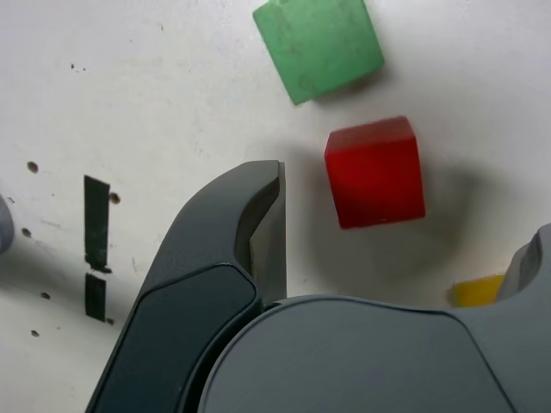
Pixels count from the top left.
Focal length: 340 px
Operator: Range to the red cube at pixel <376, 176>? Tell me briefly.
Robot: 0.148 m from the camera.
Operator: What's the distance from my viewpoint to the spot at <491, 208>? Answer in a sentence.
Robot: Its depth is about 0.182 m.
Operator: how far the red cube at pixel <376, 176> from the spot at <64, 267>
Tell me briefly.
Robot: 0.274 m
